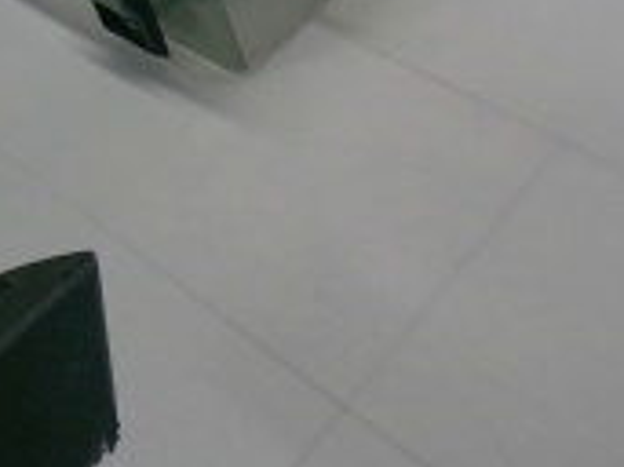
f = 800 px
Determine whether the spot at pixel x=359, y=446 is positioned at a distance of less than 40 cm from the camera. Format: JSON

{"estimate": true}

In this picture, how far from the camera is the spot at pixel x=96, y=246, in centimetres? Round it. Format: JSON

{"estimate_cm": 23}

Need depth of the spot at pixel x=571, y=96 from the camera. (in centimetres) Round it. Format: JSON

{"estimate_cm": 22}

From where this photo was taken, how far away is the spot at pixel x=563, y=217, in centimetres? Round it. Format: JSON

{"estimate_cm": 20}

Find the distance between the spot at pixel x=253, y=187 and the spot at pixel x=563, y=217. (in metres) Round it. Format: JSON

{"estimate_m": 0.09}

